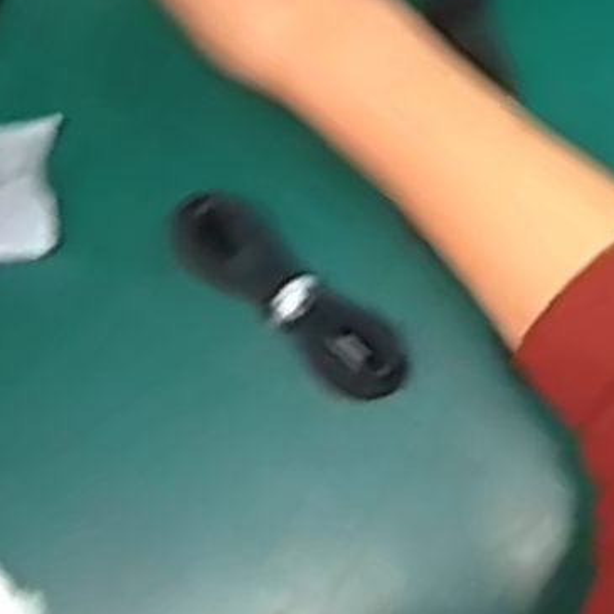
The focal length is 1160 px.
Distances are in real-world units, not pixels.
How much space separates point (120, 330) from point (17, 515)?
0.086 m

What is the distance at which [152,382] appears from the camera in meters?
0.504

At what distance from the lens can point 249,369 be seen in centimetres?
50.0

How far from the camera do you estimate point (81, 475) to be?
507 mm

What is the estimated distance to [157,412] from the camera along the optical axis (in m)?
0.503

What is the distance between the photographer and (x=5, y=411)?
508 millimetres

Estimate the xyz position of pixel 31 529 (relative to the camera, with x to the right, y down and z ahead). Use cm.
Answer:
(-11.3, 9.1, 50.7)

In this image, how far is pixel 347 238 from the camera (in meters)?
0.497

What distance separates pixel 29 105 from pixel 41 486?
16.5 cm

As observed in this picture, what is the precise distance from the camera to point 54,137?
51.2cm

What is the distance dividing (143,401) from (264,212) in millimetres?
94

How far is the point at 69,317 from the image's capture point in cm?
50.6

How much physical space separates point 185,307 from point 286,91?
103 mm

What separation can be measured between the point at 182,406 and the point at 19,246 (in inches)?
3.72

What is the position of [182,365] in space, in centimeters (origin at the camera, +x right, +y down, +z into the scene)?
(-5.2, 2.4, 50.3)

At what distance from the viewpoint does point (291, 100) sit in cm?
46.7

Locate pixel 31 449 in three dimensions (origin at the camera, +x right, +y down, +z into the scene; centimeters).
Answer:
(-11.4, 5.9, 50.7)

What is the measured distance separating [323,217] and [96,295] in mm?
101
